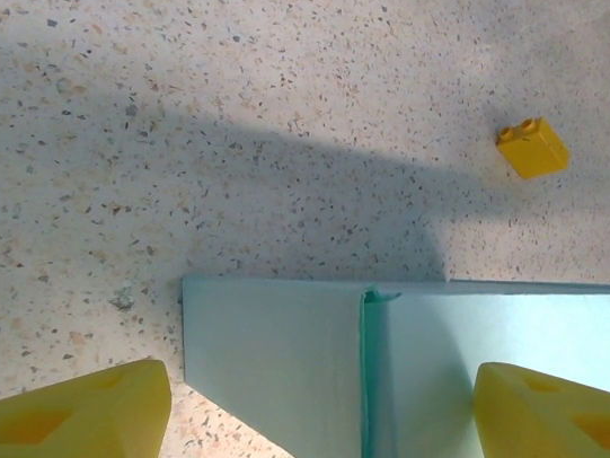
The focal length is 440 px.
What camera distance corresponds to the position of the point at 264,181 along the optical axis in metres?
0.20

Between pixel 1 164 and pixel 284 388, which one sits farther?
pixel 1 164

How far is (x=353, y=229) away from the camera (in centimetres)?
22.1

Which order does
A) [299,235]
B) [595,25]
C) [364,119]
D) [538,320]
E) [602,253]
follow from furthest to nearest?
1. [595,25]
2. [602,253]
3. [364,119]
4. [299,235]
5. [538,320]

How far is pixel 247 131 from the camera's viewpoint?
196 millimetres

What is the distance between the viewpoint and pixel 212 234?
179 mm

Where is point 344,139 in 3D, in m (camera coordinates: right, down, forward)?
(0.021, -0.047, 0.227)

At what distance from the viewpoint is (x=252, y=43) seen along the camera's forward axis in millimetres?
204

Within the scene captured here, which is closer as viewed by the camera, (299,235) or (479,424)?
(479,424)

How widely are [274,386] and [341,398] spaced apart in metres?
0.03

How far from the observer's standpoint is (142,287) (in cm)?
16.1

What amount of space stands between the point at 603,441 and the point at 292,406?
61 mm

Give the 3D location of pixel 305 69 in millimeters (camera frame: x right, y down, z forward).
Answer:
(0, -80, 220)

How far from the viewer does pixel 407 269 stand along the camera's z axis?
0.784 feet

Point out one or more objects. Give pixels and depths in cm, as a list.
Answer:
- small yellow brick [531,147]: 29.4 cm

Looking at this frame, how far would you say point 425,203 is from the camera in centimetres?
25.6

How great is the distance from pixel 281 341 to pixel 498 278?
0.729 ft

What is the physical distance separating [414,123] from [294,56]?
0.282 feet
